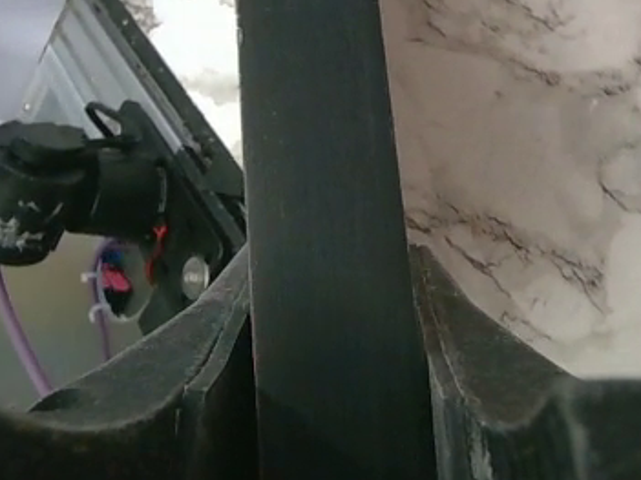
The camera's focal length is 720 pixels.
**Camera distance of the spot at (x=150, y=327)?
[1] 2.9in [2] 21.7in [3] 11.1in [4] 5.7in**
[2] 21.7in

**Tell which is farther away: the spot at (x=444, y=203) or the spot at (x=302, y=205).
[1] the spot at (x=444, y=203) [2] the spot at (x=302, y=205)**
[1] the spot at (x=444, y=203)

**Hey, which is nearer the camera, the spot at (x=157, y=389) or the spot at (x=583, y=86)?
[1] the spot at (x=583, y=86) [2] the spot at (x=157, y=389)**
[2] the spot at (x=157, y=389)

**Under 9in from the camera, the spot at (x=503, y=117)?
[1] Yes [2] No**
[2] No

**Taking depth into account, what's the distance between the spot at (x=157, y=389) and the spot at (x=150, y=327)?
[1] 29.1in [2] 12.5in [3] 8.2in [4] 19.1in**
[4] 19.1in

